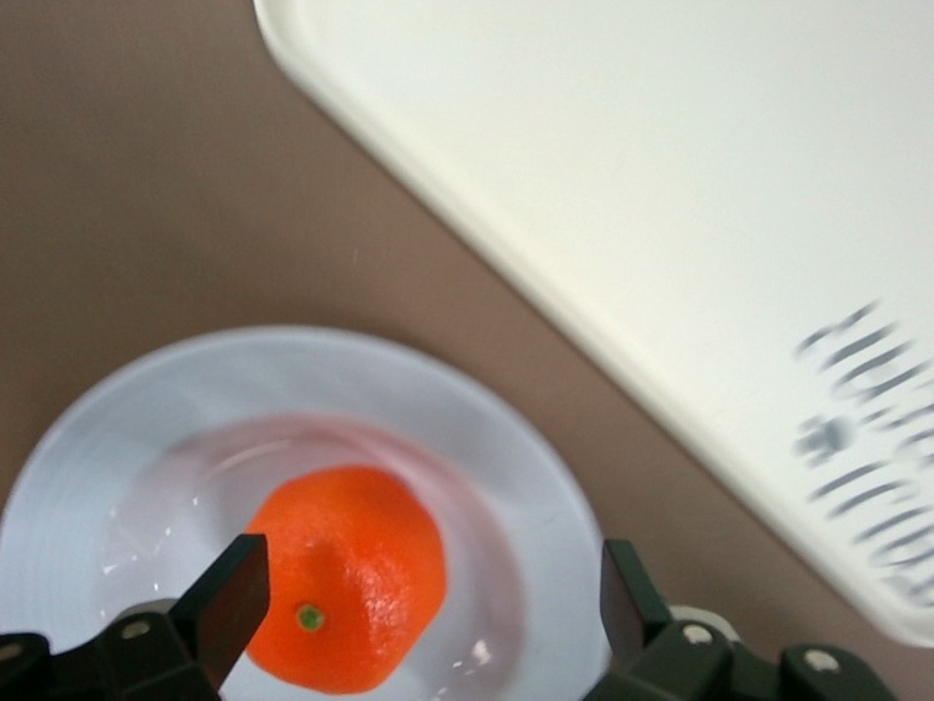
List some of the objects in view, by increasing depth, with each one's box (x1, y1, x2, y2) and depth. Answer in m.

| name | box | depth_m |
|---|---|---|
| orange tangerine | [247, 464, 447, 694] | 0.171 |
| white plastic tray | [255, 0, 934, 646] | 0.197 |
| white plate | [0, 327, 607, 701] | 0.201 |

